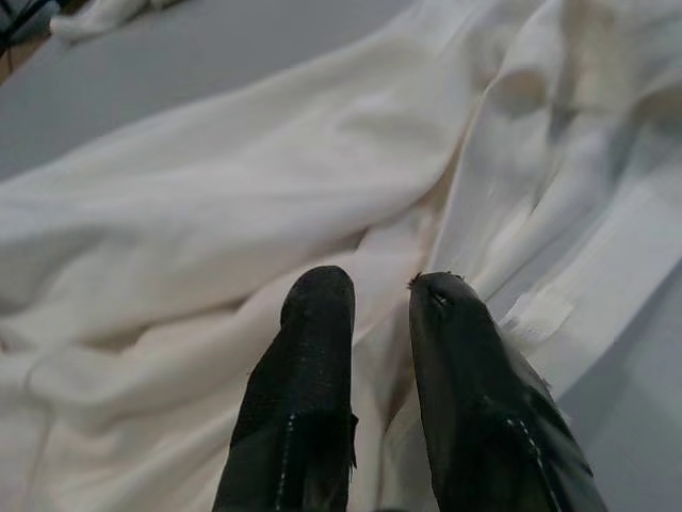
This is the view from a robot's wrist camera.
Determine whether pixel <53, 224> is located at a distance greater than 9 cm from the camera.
yes
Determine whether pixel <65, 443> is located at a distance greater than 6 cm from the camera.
yes
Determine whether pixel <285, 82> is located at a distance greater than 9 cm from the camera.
yes
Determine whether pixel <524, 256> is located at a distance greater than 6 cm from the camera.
yes
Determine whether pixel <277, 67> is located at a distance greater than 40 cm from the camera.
no
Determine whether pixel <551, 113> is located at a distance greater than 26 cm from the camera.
no
